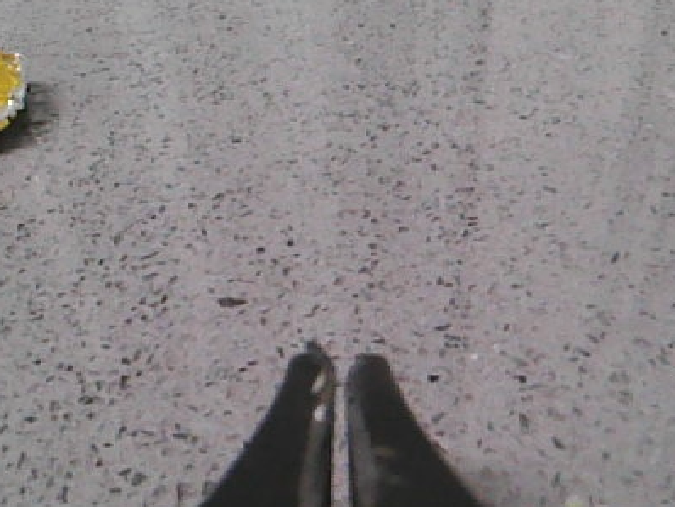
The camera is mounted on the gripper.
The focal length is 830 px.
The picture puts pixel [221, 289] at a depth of 19.5 centimetres.
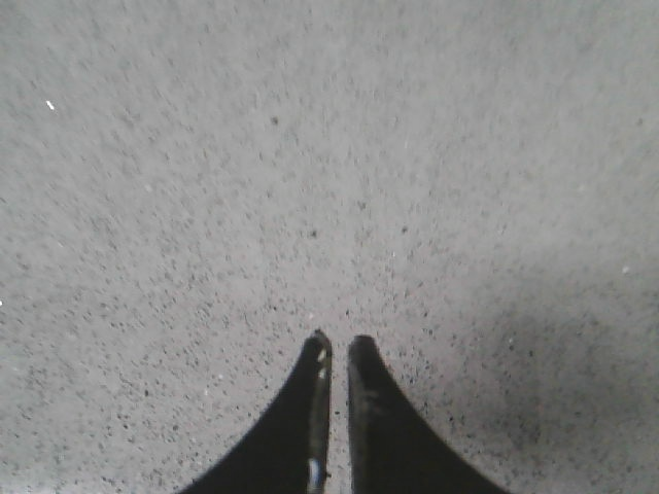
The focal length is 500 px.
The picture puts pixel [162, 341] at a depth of 31.3 centimetres.
